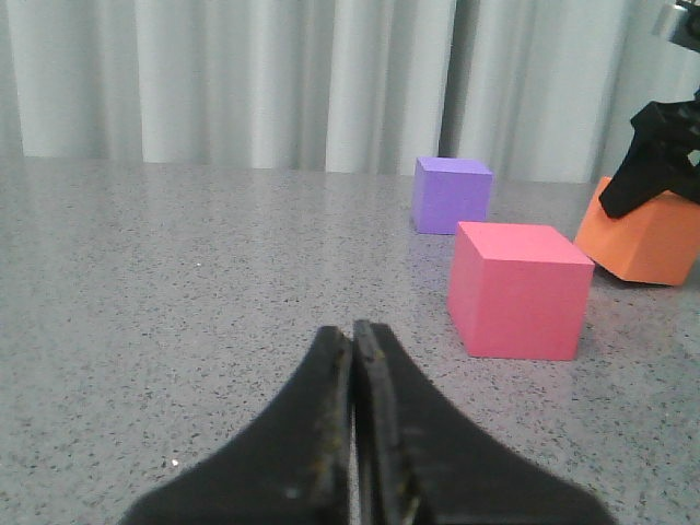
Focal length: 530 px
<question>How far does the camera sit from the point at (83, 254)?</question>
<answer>Depth: 16.0 inches.</answer>
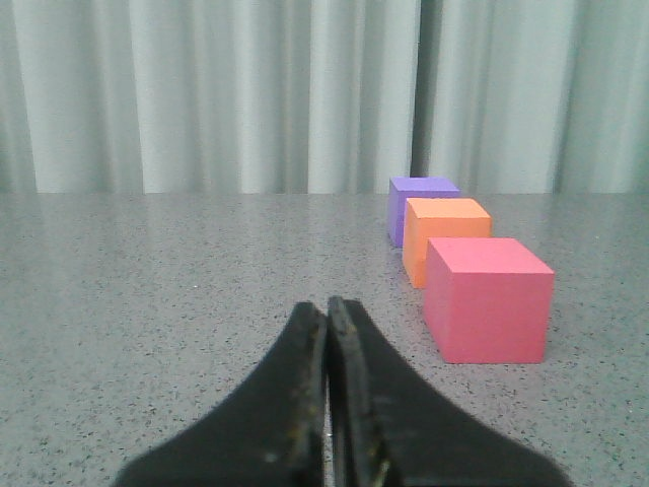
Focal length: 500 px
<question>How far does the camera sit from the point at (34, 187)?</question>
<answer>Depth: 27.8 inches.</answer>
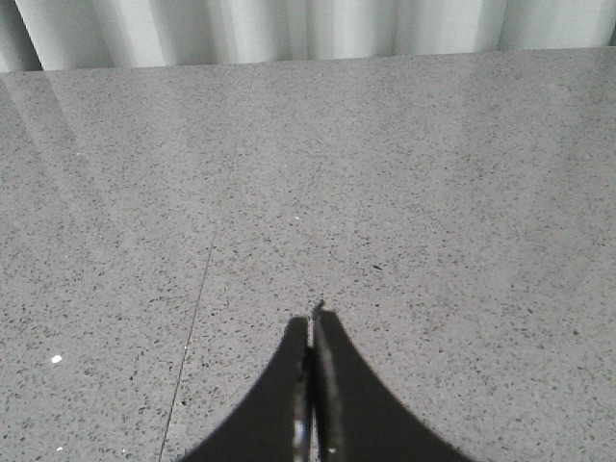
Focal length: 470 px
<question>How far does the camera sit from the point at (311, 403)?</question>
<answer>Depth: 3.4 inches.</answer>
